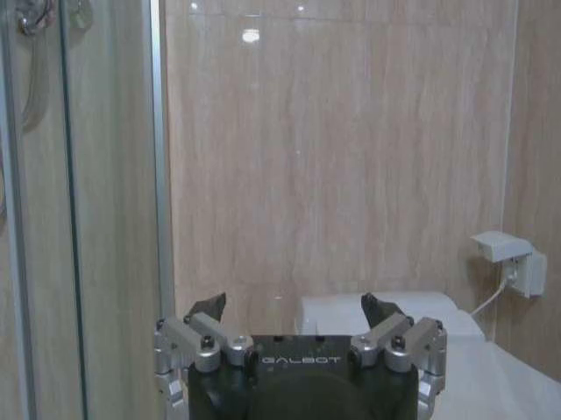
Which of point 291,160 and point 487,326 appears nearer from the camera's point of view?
point 291,160

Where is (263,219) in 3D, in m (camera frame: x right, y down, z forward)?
(-0.061, 0.010, 0.843)

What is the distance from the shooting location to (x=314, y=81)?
82.0cm

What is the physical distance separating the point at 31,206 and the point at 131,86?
1.235ft

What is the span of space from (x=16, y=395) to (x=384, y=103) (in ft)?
4.219

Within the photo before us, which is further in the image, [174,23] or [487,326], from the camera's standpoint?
[487,326]

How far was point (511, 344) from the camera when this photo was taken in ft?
2.934

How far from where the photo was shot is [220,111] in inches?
31.73

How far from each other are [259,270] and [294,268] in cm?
10.3

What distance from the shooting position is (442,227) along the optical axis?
89.6 cm

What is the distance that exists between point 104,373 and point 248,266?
449mm

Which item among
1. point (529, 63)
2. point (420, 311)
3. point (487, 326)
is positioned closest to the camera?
point (420, 311)

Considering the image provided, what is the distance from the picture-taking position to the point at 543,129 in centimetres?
77.8

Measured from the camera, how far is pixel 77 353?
80.6 centimetres

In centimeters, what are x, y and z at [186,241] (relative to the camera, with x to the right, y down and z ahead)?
(-28.4, 5.8, 82.9)

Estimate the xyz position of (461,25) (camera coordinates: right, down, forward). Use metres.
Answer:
(0.529, -0.423, 0.843)

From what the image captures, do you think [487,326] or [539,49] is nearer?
[539,49]

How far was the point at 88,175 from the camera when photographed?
78.5cm

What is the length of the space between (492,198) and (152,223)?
1.038 m

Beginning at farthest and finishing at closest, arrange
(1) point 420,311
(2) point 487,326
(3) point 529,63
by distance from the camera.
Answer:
1. (2) point 487,326
2. (3) point 529,63
3. (1) point 420,311

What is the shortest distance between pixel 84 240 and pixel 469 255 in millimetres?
1164

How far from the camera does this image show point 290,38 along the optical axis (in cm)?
80.4

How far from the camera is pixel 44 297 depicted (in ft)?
2.645
